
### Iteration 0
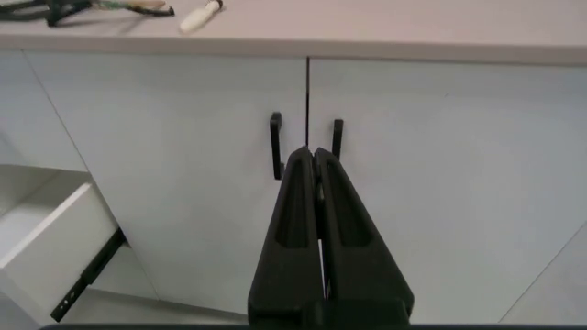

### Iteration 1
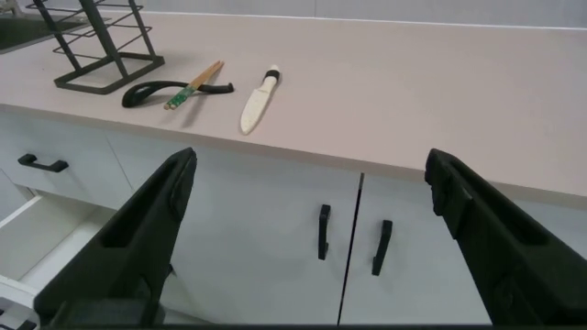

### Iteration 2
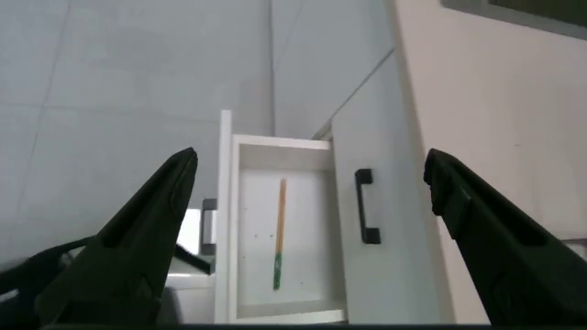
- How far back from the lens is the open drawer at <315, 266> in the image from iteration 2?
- 0.625 m.
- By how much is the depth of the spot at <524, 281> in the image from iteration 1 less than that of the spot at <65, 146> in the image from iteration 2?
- 0.874 m.

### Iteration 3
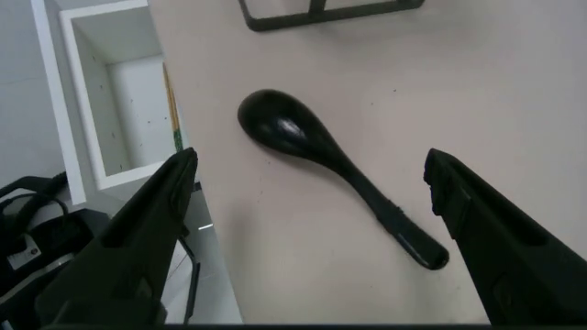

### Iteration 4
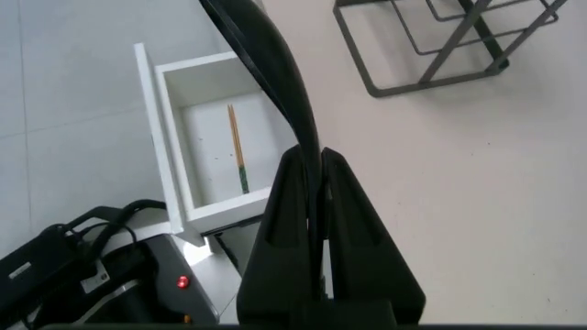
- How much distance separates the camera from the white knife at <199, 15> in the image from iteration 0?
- 0.394 m.

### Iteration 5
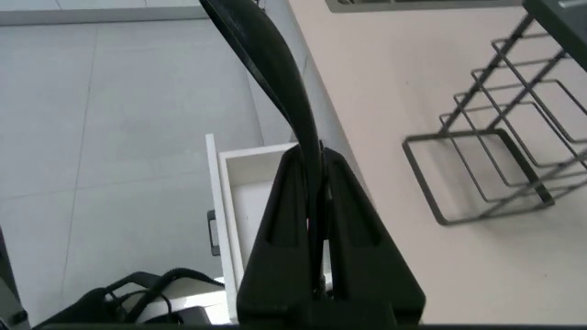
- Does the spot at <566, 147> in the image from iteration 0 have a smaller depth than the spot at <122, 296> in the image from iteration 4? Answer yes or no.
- Yes.
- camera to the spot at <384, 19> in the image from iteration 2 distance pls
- 0.389 m.
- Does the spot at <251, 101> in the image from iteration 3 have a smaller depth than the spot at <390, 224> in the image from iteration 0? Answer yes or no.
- Yes.
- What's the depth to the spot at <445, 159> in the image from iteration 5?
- 0.368 m.
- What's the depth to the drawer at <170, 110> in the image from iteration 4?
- 0.565 m.
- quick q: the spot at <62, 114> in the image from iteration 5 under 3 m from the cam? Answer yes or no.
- Yes.
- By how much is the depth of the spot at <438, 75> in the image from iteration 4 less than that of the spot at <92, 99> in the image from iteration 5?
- 1.063 m.
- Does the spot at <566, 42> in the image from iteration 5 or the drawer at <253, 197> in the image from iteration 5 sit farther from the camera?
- The drawer at <253, 197> in the image from iteration 5.
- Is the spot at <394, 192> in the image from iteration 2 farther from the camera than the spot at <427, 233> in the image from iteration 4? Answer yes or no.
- Yes.
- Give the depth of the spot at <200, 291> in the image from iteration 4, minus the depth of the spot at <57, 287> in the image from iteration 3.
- 0.648 m.
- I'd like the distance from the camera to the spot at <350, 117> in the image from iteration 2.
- 0.473 m.
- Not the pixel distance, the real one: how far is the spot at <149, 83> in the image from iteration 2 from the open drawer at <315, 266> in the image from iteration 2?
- 0.854 m.
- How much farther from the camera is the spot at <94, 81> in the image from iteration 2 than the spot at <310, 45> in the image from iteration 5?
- 0.559 m.
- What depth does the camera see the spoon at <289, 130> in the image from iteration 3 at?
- 0.181 m.
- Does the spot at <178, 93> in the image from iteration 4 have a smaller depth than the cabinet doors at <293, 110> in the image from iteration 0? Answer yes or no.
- No.
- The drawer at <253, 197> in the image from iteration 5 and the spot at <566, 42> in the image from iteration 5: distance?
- 0.653 m.
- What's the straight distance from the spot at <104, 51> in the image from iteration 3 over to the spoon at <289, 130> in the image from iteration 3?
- 0.585 m.
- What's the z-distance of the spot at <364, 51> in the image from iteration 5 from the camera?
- 0.468 m.
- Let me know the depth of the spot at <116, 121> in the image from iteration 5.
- 1.295 m.
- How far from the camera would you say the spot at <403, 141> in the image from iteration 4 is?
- 0.261 m.
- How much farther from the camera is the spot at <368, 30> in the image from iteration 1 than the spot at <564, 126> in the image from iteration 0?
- 0.369 m.
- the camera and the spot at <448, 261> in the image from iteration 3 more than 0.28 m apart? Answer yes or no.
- No.
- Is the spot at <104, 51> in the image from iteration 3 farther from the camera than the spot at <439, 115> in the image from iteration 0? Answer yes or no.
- Yes.
